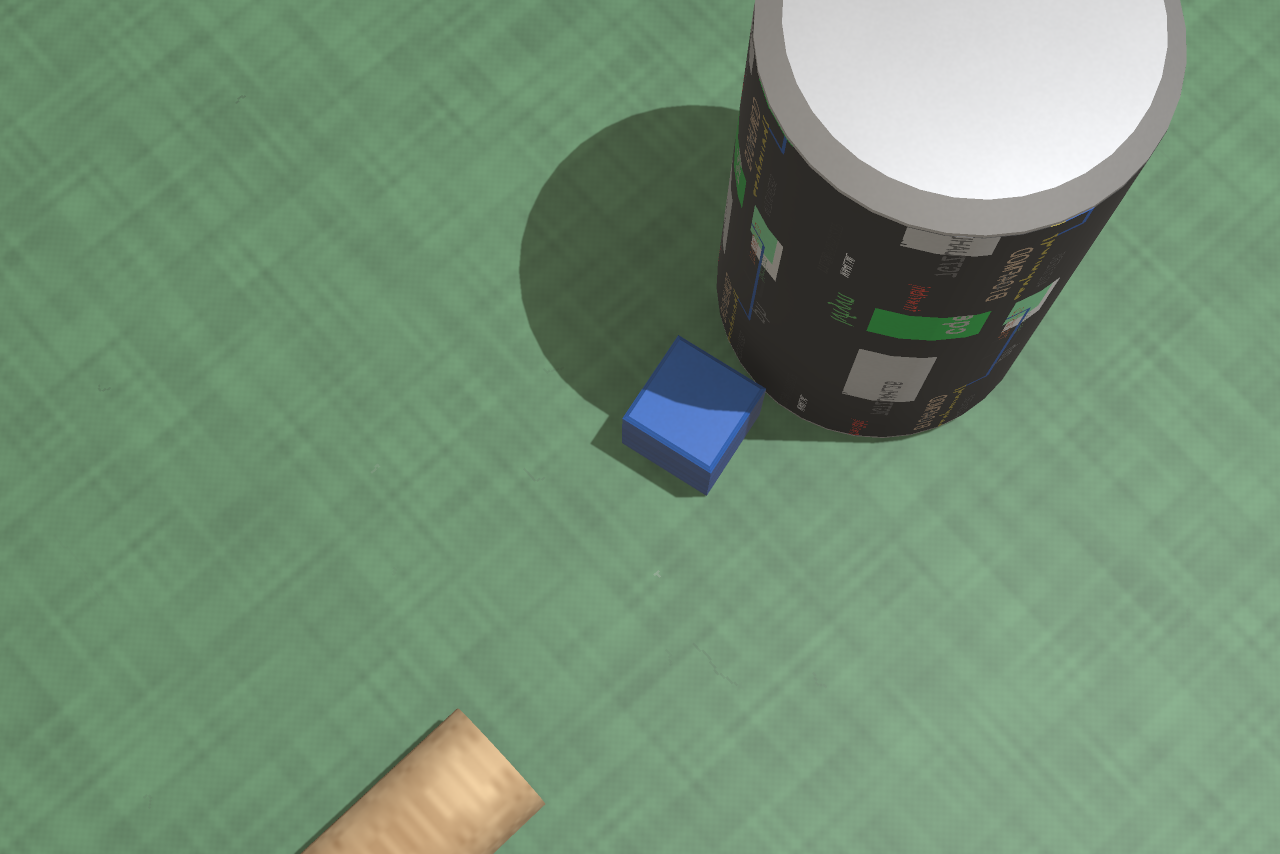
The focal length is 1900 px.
Let's figure out how wide the cube is. Use inches. Approximately 0.9 in.
Work out how far the can located at <927, 189> is from the cube located at <692, 415>. Use inches. Approximately 4.2 in.
How far is the can from me, looking through this camera in inches? Approximately 10.9 in.
camera to the cube distance pls
Use inches. Approximately 14.7 in.
